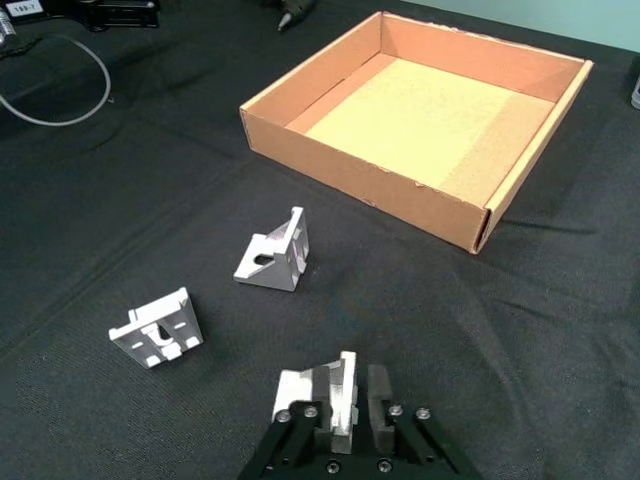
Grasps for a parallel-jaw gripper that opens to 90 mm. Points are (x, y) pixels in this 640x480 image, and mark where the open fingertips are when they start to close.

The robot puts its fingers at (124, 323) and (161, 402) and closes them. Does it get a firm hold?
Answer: Yes

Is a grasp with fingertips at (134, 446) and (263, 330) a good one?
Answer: No

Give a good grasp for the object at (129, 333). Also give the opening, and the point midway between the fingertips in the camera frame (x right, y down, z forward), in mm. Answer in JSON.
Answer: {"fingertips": [[97, 382], [234, 311]], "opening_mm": 77, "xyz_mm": [-81, 56, 211]}

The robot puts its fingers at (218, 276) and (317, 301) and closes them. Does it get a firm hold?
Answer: No

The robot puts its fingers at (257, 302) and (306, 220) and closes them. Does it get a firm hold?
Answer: Yes

